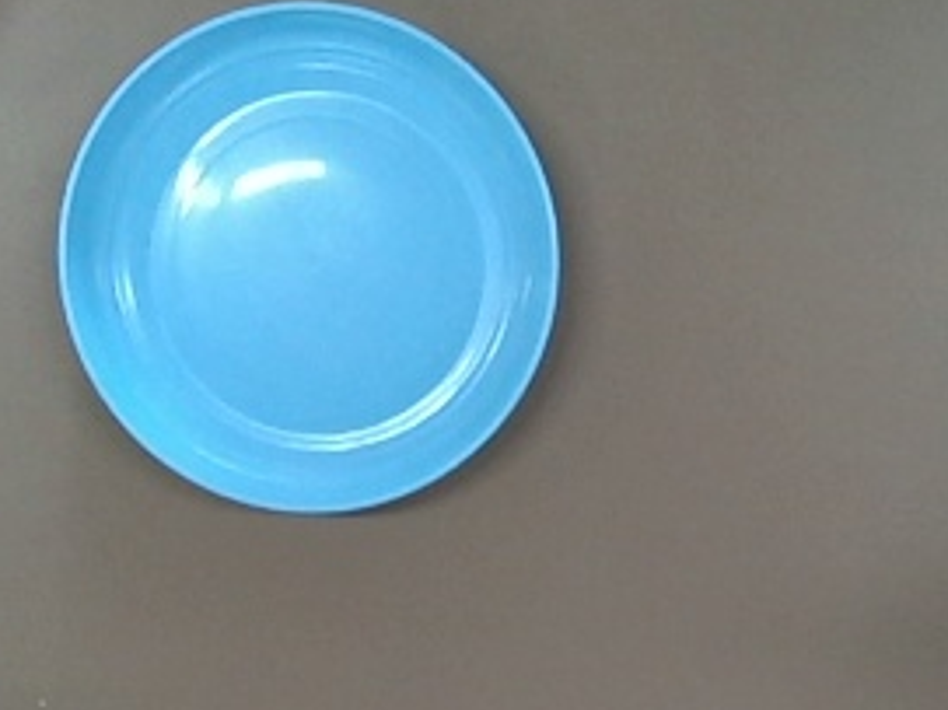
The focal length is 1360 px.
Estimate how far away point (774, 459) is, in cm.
56.5
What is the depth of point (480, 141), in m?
0.542
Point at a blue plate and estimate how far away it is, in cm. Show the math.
Location: (306, 215)
Edge pixels: (309, 5), (309, 512)
Size in the image = 512 - 5 = 507 px
True size ≈ 20.3 cm
Distance = focal length × true size / size in the image = 1360 × 20.3 / 507 = 54.5 cm
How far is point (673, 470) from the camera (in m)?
0.567
